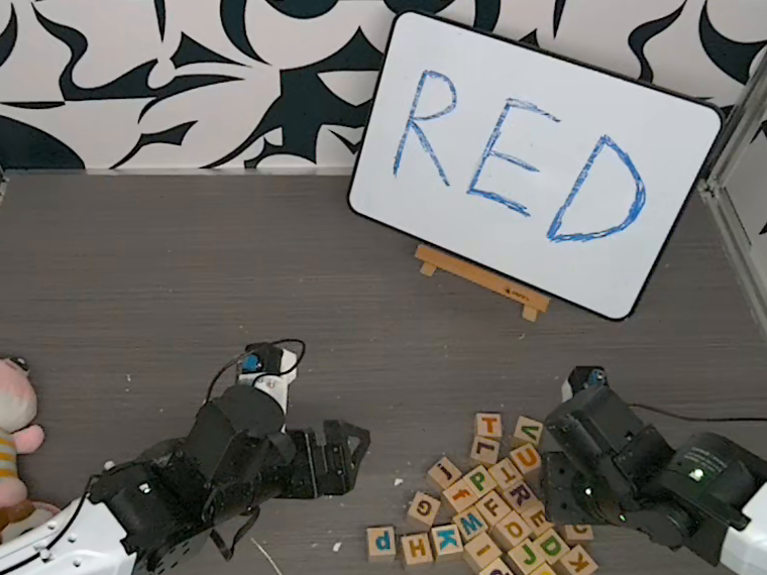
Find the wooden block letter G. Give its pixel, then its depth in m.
(422, 510), 0.859 m
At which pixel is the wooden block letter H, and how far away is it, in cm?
(416, 547), 83.4 cm
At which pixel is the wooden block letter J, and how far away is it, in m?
(528, 556), 0.831 m
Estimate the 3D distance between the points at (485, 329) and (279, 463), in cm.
44.3
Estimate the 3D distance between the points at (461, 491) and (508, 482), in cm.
5.5
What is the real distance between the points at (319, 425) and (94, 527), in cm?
43.2
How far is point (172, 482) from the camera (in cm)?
62.7
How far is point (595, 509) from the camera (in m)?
0.68
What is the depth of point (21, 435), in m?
0.92
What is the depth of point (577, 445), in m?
0.63
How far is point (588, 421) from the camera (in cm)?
61.6
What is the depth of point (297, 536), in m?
0.87
